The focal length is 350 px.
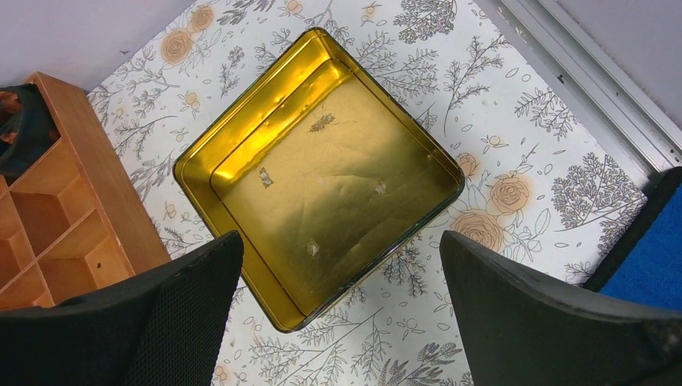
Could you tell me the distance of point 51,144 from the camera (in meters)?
0.336

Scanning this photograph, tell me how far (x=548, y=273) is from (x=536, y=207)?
49 millimetres

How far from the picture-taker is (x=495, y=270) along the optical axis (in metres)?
0.098

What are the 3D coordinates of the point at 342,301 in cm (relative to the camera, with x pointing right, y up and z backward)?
(-0.2, -8.7, -28.9)

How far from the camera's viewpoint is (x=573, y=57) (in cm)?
28.2

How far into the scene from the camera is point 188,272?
9.9 cm

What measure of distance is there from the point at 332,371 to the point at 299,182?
161 mm

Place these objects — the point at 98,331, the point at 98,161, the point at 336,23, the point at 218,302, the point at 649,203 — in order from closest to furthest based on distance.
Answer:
the point at 98,331, the point at 218,302, the point at 649,203, the point at 336,23, the point at 98,161

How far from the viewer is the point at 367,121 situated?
298 mm

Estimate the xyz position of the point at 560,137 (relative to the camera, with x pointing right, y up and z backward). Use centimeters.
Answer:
(16.2, 4.5, -25.9)

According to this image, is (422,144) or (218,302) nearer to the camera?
(218,302)

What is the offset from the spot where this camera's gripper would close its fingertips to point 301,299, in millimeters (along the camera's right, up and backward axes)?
(-35, -69, -145)

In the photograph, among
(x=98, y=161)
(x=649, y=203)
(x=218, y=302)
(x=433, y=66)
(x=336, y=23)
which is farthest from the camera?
(x=98, y=161)

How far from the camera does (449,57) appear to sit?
28.9 cm

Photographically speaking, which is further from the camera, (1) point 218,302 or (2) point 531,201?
(2) point 531,201

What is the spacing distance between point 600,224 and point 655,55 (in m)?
0.148

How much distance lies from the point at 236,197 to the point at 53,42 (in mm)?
243

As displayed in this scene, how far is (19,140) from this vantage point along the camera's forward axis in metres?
0.314

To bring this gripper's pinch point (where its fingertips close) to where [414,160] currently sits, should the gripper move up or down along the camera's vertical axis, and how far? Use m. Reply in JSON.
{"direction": "up", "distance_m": 0.048}

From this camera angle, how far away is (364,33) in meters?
0.312

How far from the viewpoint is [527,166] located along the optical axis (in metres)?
0.263

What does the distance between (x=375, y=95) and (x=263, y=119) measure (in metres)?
0.103

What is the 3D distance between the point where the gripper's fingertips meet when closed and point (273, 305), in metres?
0.135

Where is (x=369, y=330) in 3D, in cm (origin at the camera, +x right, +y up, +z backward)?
(2.0, -10.8, -28.0)

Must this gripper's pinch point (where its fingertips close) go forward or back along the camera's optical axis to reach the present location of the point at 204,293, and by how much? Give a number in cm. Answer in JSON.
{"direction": "back", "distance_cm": 4.0}

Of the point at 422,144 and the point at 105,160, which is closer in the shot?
the point at 422,144

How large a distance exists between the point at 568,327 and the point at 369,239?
0.722ft
